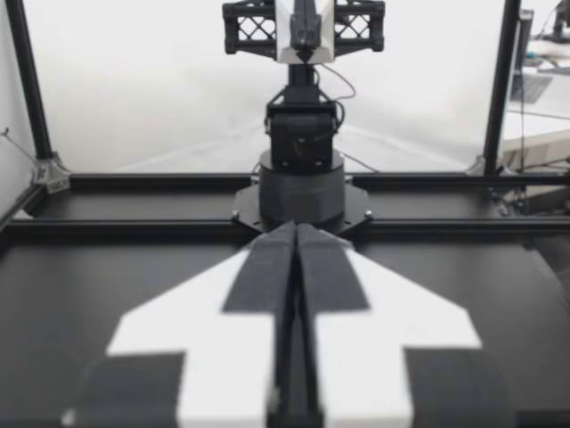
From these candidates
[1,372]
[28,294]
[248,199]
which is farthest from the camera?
[248,199]

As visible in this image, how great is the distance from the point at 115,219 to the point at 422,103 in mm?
512

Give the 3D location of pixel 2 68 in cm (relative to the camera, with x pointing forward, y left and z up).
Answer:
(80.7, 42.8, 20.4)

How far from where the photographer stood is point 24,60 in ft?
2.754

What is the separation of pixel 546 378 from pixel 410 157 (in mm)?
510

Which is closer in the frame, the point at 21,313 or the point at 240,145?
the point at 21,313

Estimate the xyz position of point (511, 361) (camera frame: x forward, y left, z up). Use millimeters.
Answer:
(555, -204, -147)

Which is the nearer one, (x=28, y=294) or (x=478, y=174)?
(x=28, y=294)

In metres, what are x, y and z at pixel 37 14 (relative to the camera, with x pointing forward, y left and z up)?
(0.840, 0.392, 0.291)

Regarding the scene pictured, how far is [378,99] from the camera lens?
94.4 cm

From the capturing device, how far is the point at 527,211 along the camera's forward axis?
88.3 cm

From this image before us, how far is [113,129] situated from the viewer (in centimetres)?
94.7

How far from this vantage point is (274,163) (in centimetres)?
74.8

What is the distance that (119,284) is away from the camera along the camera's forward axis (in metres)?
0.677

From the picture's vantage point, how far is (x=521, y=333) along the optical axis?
0.594 meters

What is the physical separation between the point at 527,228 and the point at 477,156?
0.187m

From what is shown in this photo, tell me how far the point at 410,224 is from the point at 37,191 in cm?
57.2

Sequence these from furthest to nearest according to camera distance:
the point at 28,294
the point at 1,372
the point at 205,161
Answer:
the point at 205,161 → the point at 28,294 → the point at 1,372

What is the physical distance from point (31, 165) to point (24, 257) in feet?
0.738

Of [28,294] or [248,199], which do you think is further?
[248,199]

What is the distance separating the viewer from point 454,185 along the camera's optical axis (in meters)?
0.923

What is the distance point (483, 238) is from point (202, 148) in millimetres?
500

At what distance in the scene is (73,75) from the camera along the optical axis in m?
0.891
